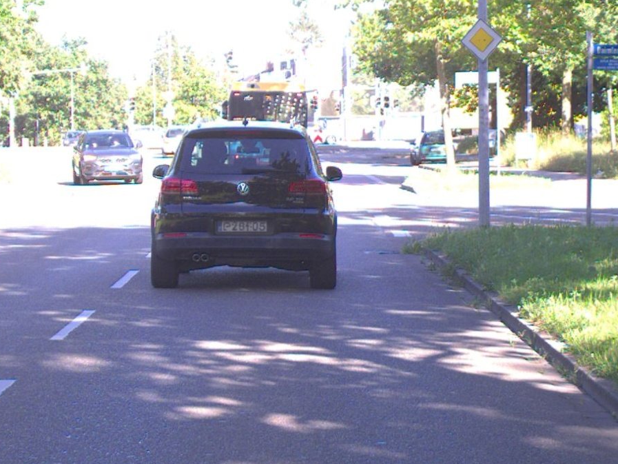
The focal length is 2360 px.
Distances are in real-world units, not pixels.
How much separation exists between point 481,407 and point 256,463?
8.63ft

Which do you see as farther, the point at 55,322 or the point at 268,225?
the point at 268,225

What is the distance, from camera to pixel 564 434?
12.3 m

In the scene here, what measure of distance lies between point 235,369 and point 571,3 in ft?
157

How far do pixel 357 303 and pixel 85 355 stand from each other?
18.2 feet

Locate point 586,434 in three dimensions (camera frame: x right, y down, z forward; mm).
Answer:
(1445, 1046, 12319)

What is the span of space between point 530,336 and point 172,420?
587 cm

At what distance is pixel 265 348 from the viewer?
1703 cm

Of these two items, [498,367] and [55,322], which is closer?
[498,367]

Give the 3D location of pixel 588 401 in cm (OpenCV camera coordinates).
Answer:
(165, 99, 1395)

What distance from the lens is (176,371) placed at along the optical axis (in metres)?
15.4

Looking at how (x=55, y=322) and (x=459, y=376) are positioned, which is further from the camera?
(x=55, y=322)

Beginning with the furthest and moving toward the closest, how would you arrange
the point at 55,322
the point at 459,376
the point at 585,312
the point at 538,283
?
the point at 538,283 → the point at 55,322 → the point at 585,312 → the point at 459,376

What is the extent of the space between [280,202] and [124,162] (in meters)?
46.2

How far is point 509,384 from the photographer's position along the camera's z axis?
48.3ft

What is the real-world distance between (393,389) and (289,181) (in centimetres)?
798

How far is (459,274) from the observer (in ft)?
85.8

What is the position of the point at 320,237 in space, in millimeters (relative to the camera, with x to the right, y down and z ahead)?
(102, 49, 21953)

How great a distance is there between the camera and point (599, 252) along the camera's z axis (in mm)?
25533

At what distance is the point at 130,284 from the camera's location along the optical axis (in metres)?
23.9

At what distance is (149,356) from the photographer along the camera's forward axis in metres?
16.5

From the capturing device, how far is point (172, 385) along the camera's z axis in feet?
47.6

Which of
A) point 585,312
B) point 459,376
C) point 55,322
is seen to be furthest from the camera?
point 55,322
